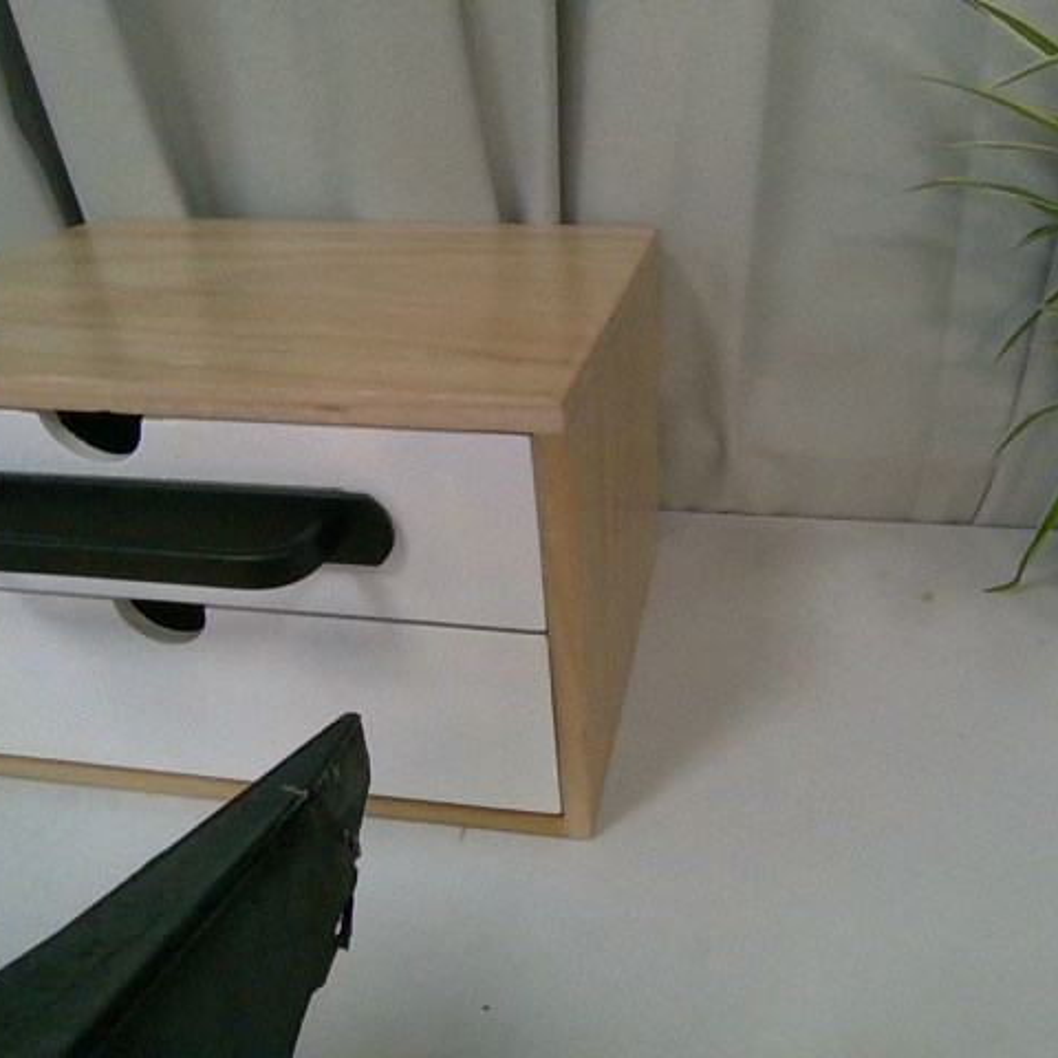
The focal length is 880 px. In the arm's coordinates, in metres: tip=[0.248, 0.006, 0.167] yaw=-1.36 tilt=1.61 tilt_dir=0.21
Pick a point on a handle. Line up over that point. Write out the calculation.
Handle: at (153, 534)
Spot straight below the gripper: below the image
Gap right in the image ~ -0.175 m
Gap up in the image ~ 0.183 m
Image right, in the arm's axes = (cos(yaw), sin(yaw)) = (cos(-1.36), sin(-1.36)) = (0.209, -0.978)
Image up, in the arm's axes = (-sin(yaw), cos(yaw)) = (0.978, 0.209)
Move = gap right * image right + gap up * image up = -0.175 * (0.209, -0.978) + 0.183 * (0.978, 0.209) = (0.142, 0.209) m
Goal = tip + move = (0.248, 0.006) + (0.142, 0.209) = (0.390, 0.215) m
Distance to move = sqrt(0.142**2 + 0.209**2) = 0.253 m
Already lined up (within 0.02 m)? 0.253 >= 0.02, so no
